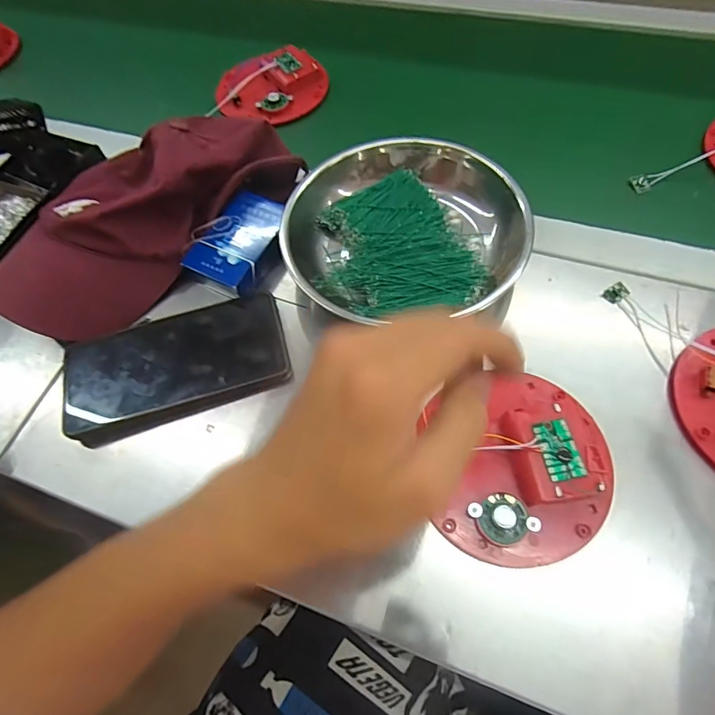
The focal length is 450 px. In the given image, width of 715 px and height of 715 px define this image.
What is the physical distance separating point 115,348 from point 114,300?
0.051 metres

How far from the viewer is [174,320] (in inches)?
13.75

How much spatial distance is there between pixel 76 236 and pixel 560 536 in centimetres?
39.6

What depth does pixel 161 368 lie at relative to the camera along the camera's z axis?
0.331 metres

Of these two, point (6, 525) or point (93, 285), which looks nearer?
point (93, 285)

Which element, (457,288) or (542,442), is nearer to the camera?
(542,442)

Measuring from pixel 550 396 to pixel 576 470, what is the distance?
55mm

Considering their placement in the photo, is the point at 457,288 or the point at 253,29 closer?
the point at 457,288

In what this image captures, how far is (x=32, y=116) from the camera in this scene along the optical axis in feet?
1.327

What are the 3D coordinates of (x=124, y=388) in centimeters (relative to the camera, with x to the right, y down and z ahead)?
(-17.0, 2.3, 32.5)

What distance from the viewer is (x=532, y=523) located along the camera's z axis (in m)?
0.261

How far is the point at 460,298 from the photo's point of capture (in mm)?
329

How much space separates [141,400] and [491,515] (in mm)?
249

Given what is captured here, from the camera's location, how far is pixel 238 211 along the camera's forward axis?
384 millimetres

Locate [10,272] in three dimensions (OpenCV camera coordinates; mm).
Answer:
(-270, -66, 346)

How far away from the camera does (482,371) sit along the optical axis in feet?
0.582

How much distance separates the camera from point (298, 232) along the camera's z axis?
1.174ft

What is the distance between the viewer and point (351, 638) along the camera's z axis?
326mm

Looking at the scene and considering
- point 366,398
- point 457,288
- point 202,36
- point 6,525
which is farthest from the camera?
point 202,36

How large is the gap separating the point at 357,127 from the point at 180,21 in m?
0.662

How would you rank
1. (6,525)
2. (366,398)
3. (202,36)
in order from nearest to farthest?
1. (366,398)
2. (6,525)
3. (202,36)

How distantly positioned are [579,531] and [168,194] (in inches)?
14.44

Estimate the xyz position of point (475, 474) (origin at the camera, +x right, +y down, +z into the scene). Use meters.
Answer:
(0.076, 0.075, 0.285)
